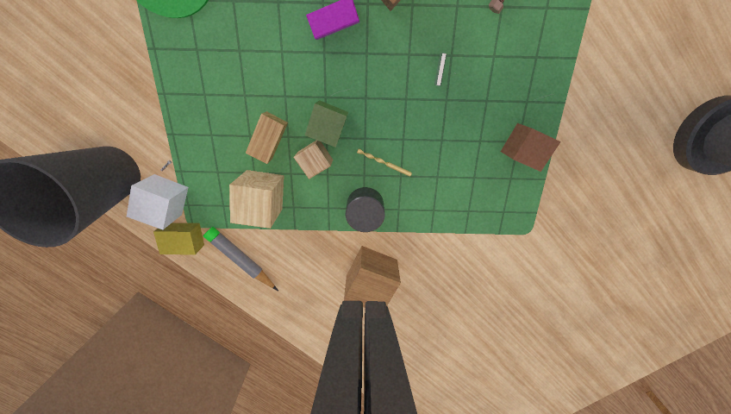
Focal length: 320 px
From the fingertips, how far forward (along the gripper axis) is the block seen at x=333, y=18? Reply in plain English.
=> The axial distance from the jaws to the block seen at x=333, y=18 is 28.5 centimeters.
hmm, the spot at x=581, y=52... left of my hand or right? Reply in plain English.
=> For alignment with the spot at x=581, y=52, the direction of travel is right.
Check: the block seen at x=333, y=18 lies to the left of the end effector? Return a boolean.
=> true
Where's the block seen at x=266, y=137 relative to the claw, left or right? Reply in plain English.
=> To bring the tool in line with the block seen at x=266, y=137, nudge it left.
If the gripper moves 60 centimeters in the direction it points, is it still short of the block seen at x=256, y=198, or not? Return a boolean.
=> false
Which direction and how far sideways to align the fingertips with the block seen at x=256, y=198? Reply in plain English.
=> The TCP must translate sideways to align with the block seen at x=256, y=198, by 12.1 centimeters left.
